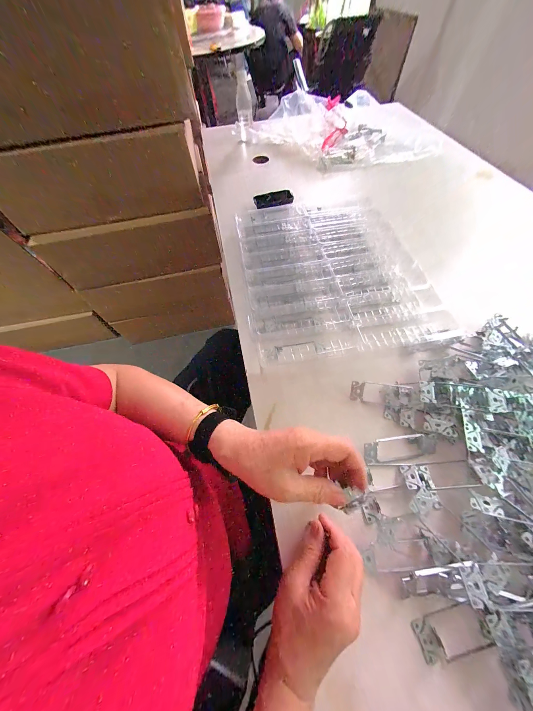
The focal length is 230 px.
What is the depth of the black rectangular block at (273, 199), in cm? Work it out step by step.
Opposite edges: (253, 202), (293, 196)
Real span ≈ 12.2 cm
Span in the image = √((293 − 253)² + (202 − 196)²) = 40 px
Distance = focal length × real span / span in the image = 230 × 12.2 / 40 = 70.2 cm
